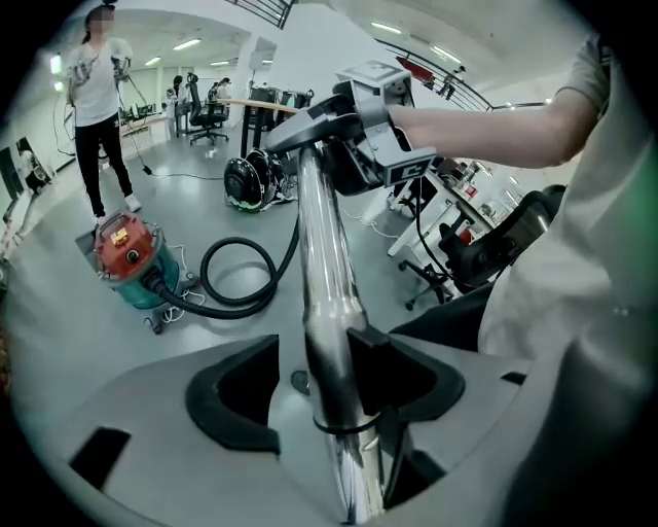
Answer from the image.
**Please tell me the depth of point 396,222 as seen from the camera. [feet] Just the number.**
6.3

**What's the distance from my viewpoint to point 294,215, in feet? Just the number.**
4.3

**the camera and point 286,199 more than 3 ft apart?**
Yep.

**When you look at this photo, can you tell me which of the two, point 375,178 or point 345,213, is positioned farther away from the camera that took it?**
point 345,213

